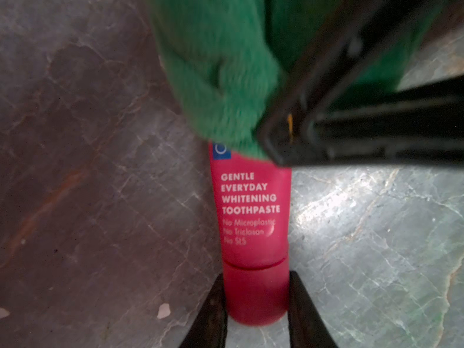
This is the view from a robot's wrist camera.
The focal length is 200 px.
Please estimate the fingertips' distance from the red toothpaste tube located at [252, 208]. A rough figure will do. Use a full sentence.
The distance separating the red toothpaste tube located at [252, 208] from the fingertips is 4 centimetres.
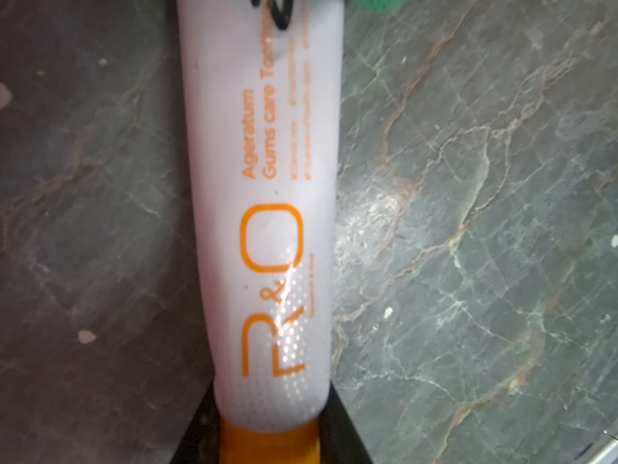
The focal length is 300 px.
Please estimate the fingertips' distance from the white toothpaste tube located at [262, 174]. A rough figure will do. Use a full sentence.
The distance separating the white toothpaste tube located at [262, 174] from the fingertips is 7 centimetres.
